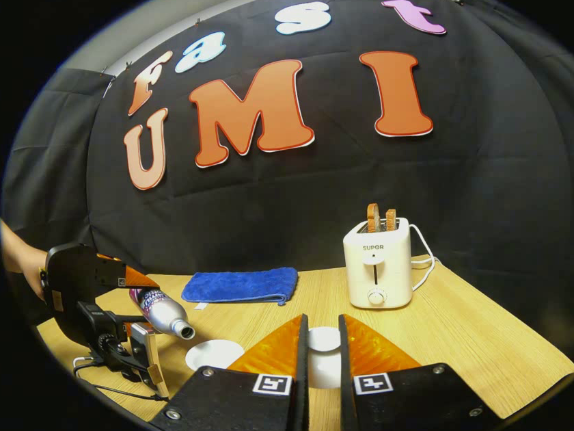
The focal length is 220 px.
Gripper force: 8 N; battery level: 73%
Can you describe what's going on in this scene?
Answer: A wooden table stands in front of a black curtain decorated with large colourful letters. On it are a white toaster with bread in it, a folded blue cloth, a bottle and a round white item. A black gripper with orange fingers is at the bottom of the view, and a person's arm with another black device is on the left.
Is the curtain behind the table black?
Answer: Yes, it's black.
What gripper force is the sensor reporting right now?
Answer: 8 N.
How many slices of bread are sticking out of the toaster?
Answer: There are two slices sticking out of the toaster.
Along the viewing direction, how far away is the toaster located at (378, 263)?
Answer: about 317 mm
